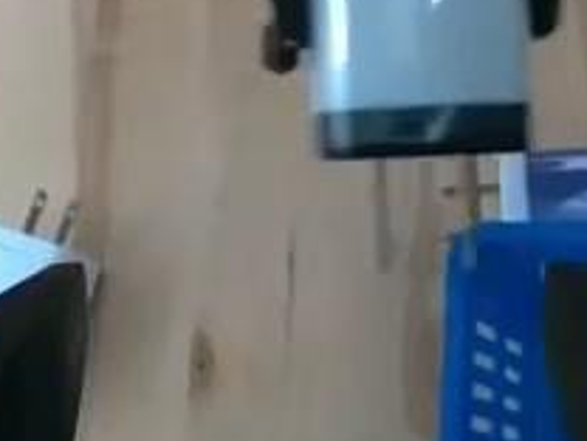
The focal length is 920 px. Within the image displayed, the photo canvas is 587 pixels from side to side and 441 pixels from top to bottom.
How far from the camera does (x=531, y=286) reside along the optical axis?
219 mm

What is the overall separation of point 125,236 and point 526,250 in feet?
0.454

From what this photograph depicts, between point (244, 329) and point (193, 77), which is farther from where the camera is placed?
point (193, 77)

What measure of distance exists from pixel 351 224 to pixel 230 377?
0.187ft

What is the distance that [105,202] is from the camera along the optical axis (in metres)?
0.300

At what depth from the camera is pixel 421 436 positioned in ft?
0.829

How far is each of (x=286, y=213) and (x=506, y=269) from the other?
0.086 metres

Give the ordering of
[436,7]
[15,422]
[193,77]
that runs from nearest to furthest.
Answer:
[15,422] → [436,7] → [193,77]

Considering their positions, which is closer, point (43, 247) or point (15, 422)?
point (15, 422)

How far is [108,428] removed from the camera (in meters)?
0.280

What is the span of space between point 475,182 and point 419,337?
0.047m

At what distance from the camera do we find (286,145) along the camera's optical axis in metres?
0.286

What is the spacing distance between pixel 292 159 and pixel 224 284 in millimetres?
43

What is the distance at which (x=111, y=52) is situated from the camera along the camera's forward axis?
0.317 metres

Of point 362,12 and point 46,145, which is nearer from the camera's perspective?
point 362,12

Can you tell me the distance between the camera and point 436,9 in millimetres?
111

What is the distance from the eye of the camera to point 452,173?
269 mm

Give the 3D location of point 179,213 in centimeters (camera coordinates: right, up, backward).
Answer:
(-3.7, 0.3, -29.1)

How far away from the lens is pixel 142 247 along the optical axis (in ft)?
0.957

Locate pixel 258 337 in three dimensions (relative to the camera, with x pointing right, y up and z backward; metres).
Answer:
(-0.011, -0.034, -0.273)

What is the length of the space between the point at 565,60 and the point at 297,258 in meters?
0.098

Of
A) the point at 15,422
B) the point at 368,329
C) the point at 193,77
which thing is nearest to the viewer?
the point at 15,422

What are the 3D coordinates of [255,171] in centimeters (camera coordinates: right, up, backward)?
(-1.3, 1.6, -28.7)
